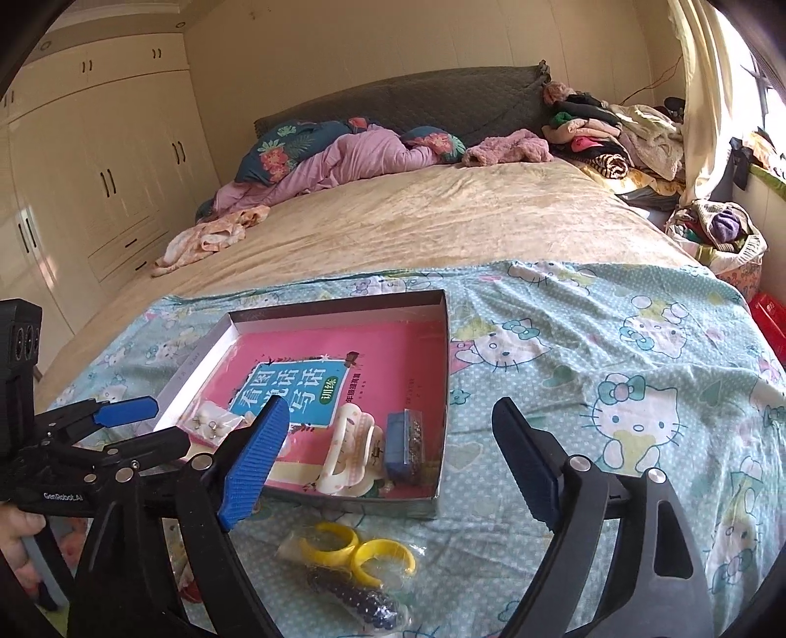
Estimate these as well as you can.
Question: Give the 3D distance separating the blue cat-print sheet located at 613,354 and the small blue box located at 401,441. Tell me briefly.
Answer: Approximately 22.1 cm.

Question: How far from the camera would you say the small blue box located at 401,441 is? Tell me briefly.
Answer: About 18.3 cm.

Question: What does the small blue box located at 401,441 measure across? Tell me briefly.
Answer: 2.5 cm or so.

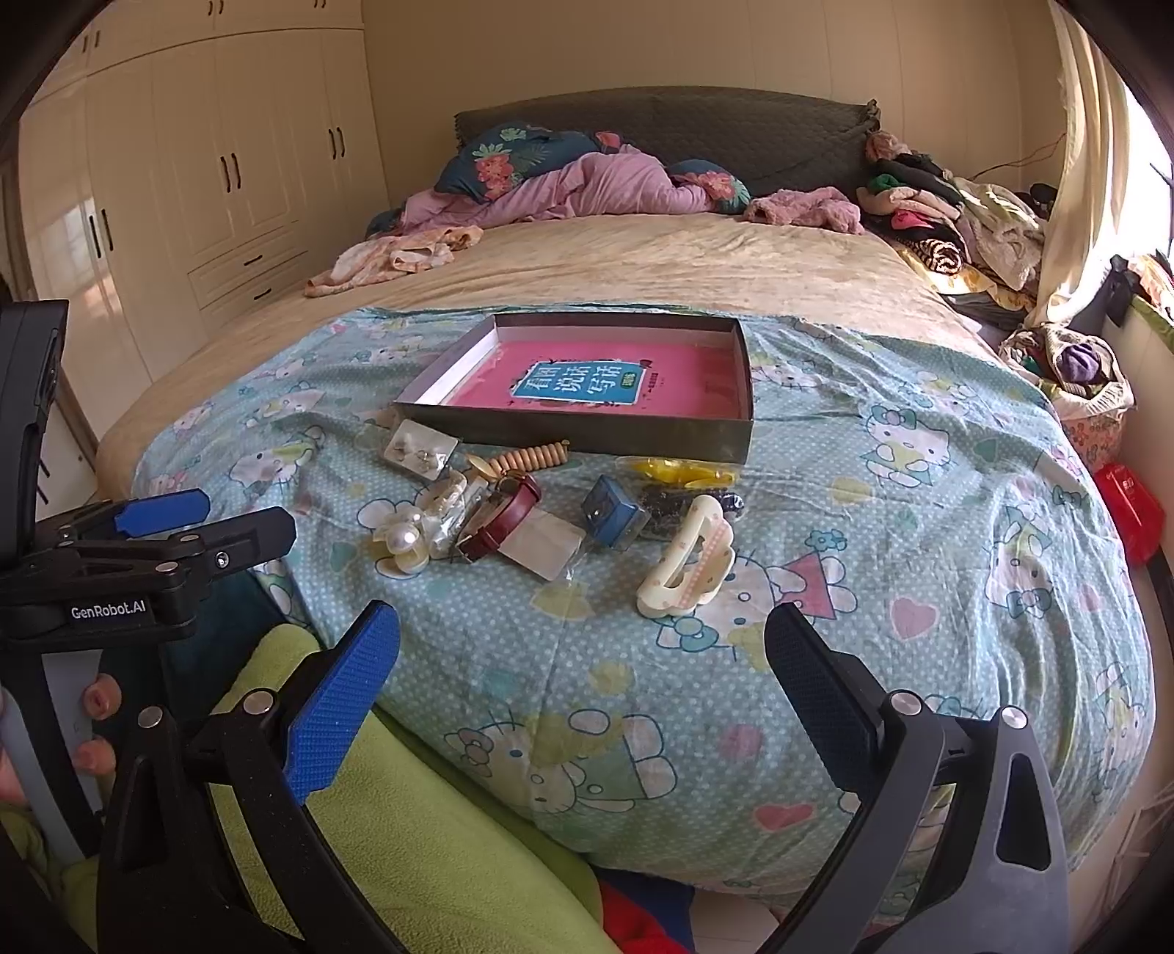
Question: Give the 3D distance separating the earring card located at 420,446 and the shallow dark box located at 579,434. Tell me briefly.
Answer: Approximately 13.5 cm.

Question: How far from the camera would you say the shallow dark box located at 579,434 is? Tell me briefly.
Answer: About 34.5 cm.

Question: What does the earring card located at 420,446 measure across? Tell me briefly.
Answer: 4.1 cm or so.

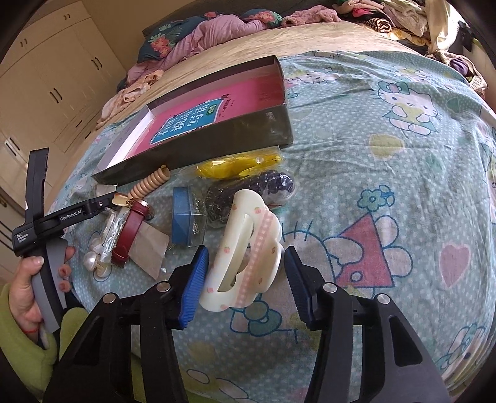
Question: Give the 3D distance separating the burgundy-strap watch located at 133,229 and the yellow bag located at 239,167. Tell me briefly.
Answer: Approximately 11.4 cm.

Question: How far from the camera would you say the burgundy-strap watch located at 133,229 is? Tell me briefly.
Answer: About 15.5 cm.

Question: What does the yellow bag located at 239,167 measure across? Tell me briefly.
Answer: 1.8 cm or so.

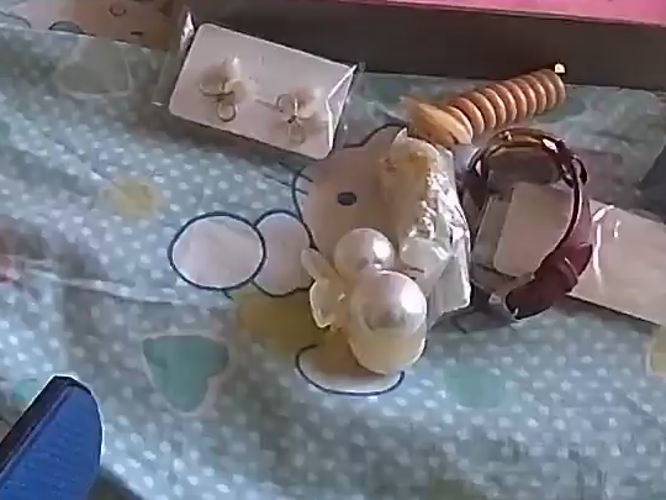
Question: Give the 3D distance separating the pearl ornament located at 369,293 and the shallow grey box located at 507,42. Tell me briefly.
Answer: Approximately 13.3 cm.

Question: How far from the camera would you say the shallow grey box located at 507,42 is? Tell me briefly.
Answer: About 31.0 cm.

